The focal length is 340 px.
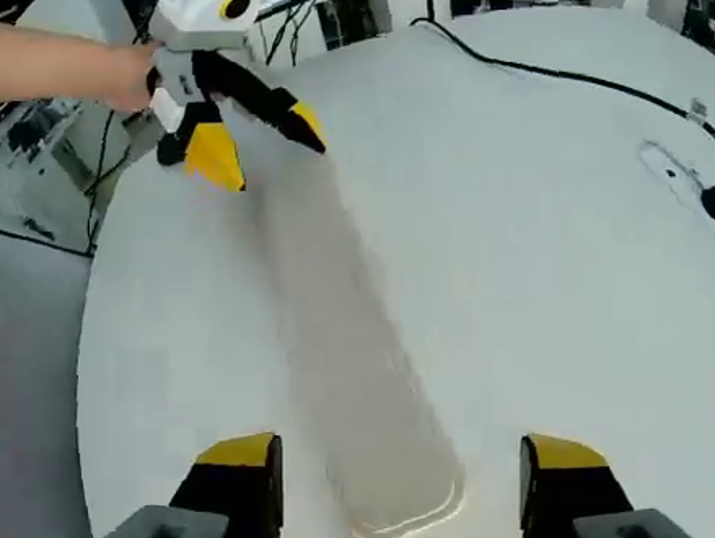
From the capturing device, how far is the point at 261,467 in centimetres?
8.4

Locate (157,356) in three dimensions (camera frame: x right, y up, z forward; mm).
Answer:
(-166, -68, 241)

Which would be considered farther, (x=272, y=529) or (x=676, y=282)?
(x=676, y=282)

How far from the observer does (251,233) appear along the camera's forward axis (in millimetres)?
280

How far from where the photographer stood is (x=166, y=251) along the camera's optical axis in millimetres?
311

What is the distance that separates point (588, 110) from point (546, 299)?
22.9 centimetres

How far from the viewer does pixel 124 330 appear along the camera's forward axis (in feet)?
0.894

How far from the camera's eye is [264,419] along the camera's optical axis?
18.7 cm

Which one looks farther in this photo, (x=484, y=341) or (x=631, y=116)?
(x=631, y=116)

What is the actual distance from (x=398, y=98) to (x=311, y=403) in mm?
309

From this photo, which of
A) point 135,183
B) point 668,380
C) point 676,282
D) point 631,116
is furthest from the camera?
point 135,183

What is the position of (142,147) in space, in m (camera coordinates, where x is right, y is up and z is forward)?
(-1.896, 1.069, 2.448)

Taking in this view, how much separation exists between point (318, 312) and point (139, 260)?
0.806 feet

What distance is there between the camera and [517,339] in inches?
6.70

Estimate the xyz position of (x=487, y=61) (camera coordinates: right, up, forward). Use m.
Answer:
(0.153, 0.260, 0.347)

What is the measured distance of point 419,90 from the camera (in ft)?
1.112

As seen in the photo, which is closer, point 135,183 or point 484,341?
point 484,341

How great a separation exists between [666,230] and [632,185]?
4.8 cm

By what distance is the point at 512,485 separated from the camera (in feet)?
0.425

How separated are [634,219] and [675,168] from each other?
9.7 cm

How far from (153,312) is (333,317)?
0.179m

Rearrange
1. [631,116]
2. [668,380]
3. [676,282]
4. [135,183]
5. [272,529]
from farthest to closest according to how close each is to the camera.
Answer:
[135,183] > [631,116] > [676,282] > [668,380] > [272,529]

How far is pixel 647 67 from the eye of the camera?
0.289m
